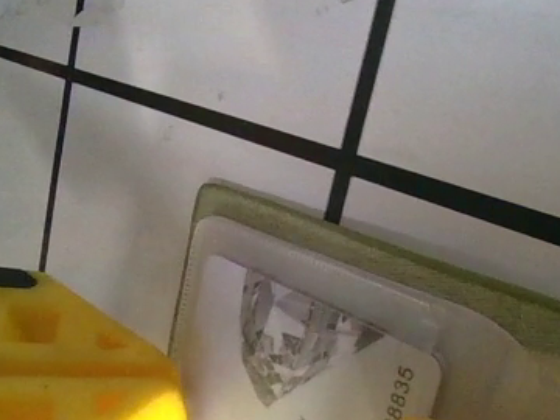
From the viewpoint of this photo, pixel x=277, y=52 is 0.123 m away.
Measured from the camera, the farther of pixel x=442, y=288 and pixel x=77, y=5 is pixel x=77, y=5.
From pixel x=273, y=151 to pixel x=47, y=339 it is 0.059 m.
Comparing pixel x=442, y=111 and pixel x=273, y=151, the smaller distance from the camera belongs to pixel x=442, y=111.
Measured from the camera, pixel x=47, y=339 is 0.124 m away.
Judging by eye, pixel x=515, y=277 is 0.091 m from the camera.
The Euclidean distance from pixel x=515, y=277 to pixel x=442, y=288 measures 0.011 m.
